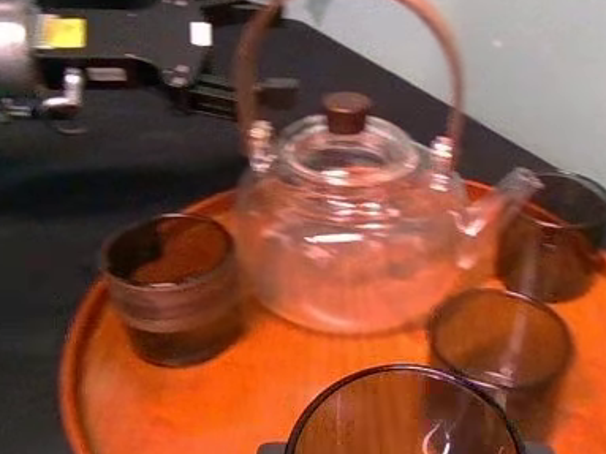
Identify whichever of the point at (492, 68) and the point at (220, 51) lies farther from the camera.
The point at (220, 51)
How far off is the point at (551, 5) from whoever took this picture?
506 millimeters
farther from camera: the point at (511, 155) or the point at (252, 89)?
The point at (511, 155)
Estimate the real-world distance between the point at (252, 89) and the point at (249, 389).
165 millimeters
Distance of the point at (249, 389) from the lens?
332 millimeters
Can you tell how far the point at (51, 391) is from the camera?
348 millimeters
What is the Euclidean distance between the point at (51, 391) and the point at (492, 68)?
466 millimeters
